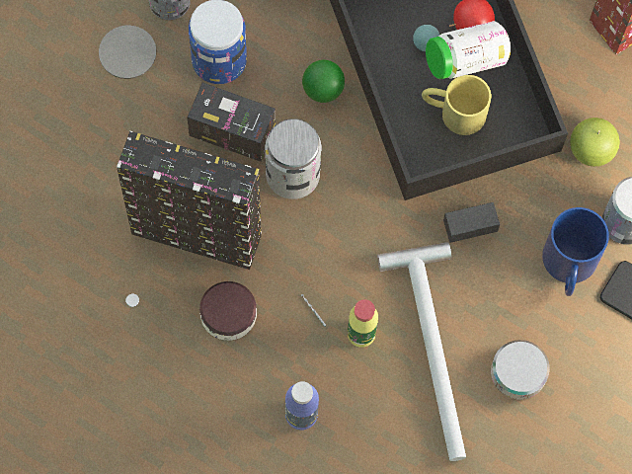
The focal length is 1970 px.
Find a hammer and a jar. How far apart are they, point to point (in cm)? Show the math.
Hammer: at (431, 333), depth: about 295.3 cm
Jar: at (217, 41), depth: about 297.7 cm
Offset in the image plane: about 54.4 cm
Depth offset = 297.7 - 295.3 = 2.4 cm
Total distance = sqrt(offset in the image plane^2 + depth offset^2) = sqrt(54.4^2 + 2.4^2) = 54.5 cm
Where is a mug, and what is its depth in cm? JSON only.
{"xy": [575, 246], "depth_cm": 302.4}
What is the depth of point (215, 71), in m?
3.053
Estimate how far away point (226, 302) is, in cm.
295.3
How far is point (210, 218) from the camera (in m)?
2.833
